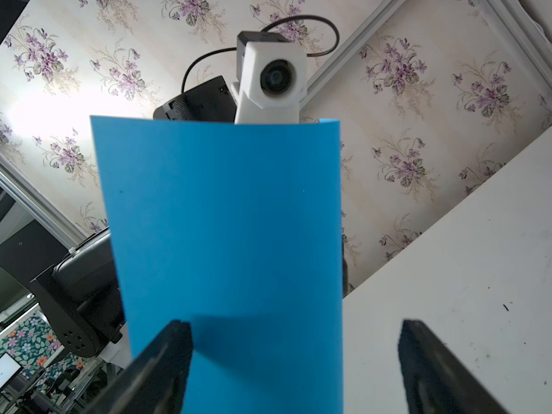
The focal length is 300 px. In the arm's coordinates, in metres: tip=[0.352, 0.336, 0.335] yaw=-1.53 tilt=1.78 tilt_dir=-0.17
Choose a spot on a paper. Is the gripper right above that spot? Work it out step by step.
Paper: at (188, 276)
Spot straight below the gripper: (291, 335)
Gap right in the picture ≈ -0.010 m
Gap up in the picture ≈ -0.001 m
Picture right, in the arm's axes = (cos(yaw), sin(yaw)) = (cos(-1.53), sin(-1.53)) = (0.041, -0.999)
Picture up, in the arm's axes = (-sin(yaw), cos(yaw)) = (0.999, 0.041)
Move = gap right × picture right + gap up × picture up = -0.010 × (0.041, -0.999) + (-0.001) × (0.999, 0.041) = (-0.001, 0.010) m
Target = tip + move = (0.352, 0.336) + (-0.001, 0.010) = (0.351, 0.346) m
Distance to move = √((-0.001)² + 0.010²) = 0.010 m
Lined up (within 0.02 m)? 0.010 < 0.02, so yes
